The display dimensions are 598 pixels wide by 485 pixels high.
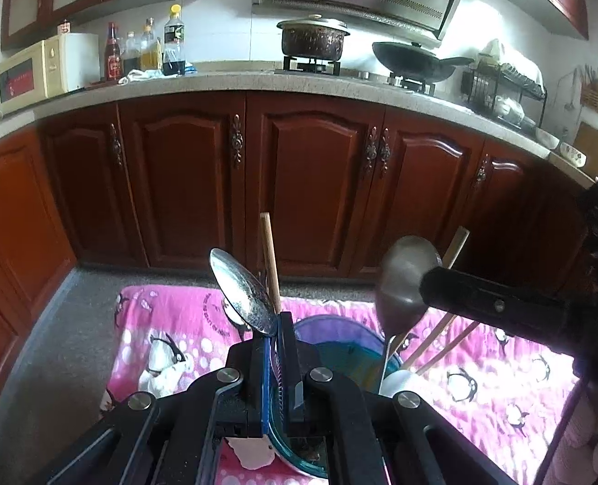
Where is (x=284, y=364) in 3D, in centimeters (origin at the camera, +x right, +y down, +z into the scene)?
(-0.4, 3.9, 8.5)

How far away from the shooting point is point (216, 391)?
70 millimetres

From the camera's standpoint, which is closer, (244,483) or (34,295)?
(244,483)

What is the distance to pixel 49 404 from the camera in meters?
0.540

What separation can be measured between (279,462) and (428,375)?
0.213 meters

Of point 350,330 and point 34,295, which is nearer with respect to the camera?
point 350,330

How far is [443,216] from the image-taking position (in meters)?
0.969

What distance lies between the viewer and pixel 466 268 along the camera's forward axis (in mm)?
1133

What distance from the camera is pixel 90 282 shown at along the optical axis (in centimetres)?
101.0

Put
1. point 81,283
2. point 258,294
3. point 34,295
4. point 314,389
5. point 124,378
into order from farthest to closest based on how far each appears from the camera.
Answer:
1. point 81,283
2. point 34,295
3. point 124,378
4. point 258,294
5. point 314,389

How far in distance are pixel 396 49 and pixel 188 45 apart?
909mm

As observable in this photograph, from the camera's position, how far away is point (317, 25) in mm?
708

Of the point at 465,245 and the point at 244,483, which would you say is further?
the point at 465,245

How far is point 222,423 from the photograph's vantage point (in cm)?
6.2

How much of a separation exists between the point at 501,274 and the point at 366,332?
1304 mm

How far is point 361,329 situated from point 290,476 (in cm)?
17.2

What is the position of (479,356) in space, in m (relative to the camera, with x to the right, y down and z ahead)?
(0.264, 0.158, 0.321)

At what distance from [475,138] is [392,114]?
331 mm

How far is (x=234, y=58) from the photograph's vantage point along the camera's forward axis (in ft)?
3.523

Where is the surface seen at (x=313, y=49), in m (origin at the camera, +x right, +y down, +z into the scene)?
(0.066, -0.640, 0.776)

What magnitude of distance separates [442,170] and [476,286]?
35.72 inches

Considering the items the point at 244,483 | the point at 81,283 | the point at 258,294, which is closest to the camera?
the point at 258,294

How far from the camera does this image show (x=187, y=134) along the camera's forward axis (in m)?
0.751
